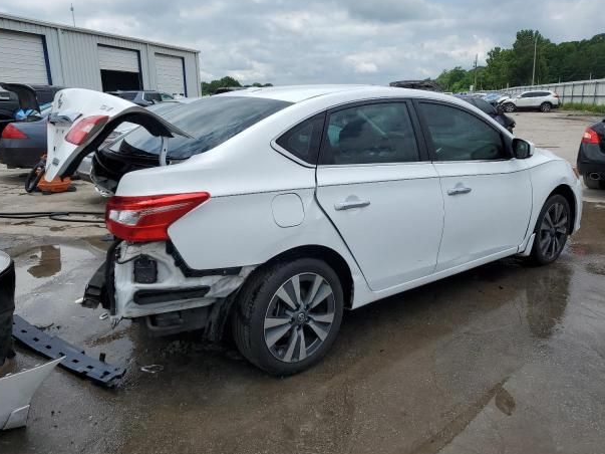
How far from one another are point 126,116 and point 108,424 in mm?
1535

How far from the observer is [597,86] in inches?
1511

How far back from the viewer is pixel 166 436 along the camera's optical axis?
96.7 inches

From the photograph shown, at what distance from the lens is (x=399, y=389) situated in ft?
9.23

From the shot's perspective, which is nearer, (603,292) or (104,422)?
(104,422)

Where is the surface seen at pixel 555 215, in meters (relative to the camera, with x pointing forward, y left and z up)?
(4.58, -2.29, 0.10)

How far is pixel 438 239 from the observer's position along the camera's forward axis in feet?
11.3

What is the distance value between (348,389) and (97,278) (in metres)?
1.53

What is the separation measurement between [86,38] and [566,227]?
25.7 meters

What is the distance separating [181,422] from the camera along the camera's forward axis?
2562mm

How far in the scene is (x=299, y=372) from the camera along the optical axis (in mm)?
2962

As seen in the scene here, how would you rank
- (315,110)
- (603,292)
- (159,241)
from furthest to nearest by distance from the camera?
(603,292) → (315,110) → (159,241)

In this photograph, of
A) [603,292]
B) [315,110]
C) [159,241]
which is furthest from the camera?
[603,292]

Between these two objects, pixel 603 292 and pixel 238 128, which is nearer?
pixel 238 128

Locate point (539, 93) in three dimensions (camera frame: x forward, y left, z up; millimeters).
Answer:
(39788, -18640, 10465)

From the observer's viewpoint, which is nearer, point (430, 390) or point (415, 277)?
point (430, 390)

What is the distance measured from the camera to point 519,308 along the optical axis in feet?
12.6

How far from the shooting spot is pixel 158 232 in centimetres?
239

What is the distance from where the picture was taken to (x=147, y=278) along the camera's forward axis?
2.46 m

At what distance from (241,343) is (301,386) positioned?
0.43 metres

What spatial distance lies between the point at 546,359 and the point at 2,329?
3.01 meters

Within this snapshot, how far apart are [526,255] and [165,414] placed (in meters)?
3.30

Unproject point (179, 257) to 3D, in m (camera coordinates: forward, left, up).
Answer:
(2.43, 0.59, -0.15)
